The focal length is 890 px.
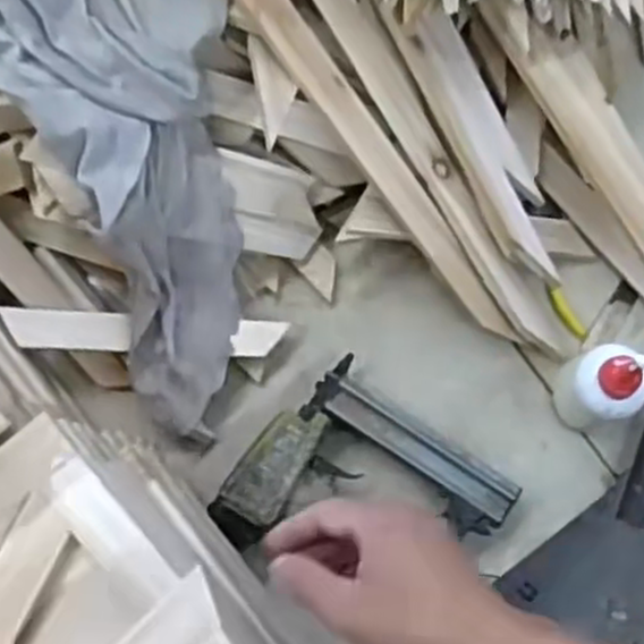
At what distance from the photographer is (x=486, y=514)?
64.4cm

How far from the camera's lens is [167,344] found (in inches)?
26.73

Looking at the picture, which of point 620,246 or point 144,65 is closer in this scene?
point 144,65

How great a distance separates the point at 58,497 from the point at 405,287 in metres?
0.326

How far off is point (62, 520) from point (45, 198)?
0.248m

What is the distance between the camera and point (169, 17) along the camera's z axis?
63.6 centimetres

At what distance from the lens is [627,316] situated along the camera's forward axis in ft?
2.278

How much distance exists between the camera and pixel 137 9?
64.3 cm

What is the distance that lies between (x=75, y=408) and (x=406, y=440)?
0.242 m

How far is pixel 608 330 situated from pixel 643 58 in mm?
228

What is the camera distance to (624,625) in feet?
4.133

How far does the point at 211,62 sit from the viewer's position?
668 millimetres

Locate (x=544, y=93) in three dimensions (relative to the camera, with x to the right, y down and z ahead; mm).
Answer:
(163, -163, 659)

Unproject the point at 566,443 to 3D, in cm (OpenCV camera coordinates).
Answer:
(19.3, 9.5, 68.0)

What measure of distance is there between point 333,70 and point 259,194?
10.3 centimetres

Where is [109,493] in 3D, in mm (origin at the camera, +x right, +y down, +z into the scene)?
(-109, 92, 486)

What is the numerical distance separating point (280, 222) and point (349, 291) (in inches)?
2.94

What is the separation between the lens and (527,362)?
0.692m

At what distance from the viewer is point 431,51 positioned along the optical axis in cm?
66.5

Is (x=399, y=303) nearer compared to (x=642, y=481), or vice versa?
(x=642, y=481)
